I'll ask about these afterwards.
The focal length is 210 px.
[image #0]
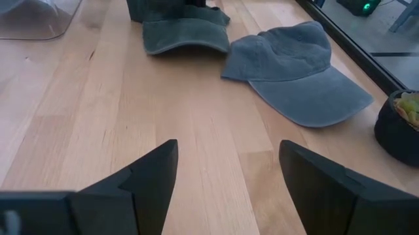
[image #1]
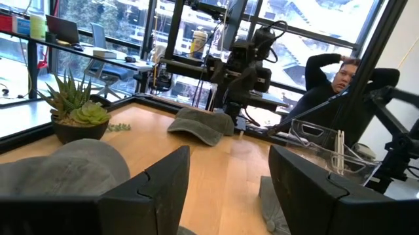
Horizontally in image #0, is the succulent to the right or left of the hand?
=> right
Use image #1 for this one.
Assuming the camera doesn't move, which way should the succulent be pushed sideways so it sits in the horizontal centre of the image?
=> right
